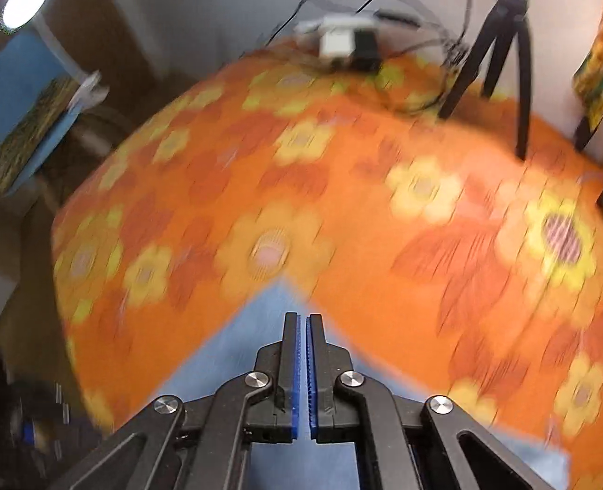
Give me the range from the camera to the spot at [172, 261]. Use cm. No need to be exact. Spell it out. twenty-seven centimetres
What's the depth to the spot at [395, 33] in cm? No need to be exact. Spell it out. thirty-three centimetres
From where the camera sits, does the spot at [440, 318] lie nearer than the spot at [418, 122]? Answer yes or no. yes
Is it the spot at [170, 352] or the spot at [122, 269] that's farther from the camera? the spot at [122, 269]
What is the distance between the camera and the spot at [439, 216] in cm? No need to be exact. Spell it out. twenty-four centimetres
Using depth, how far is the spot at [172, 261] from the spot at [395, 33] in cm? No need to be exact. Spell it out. forty-three centimetres
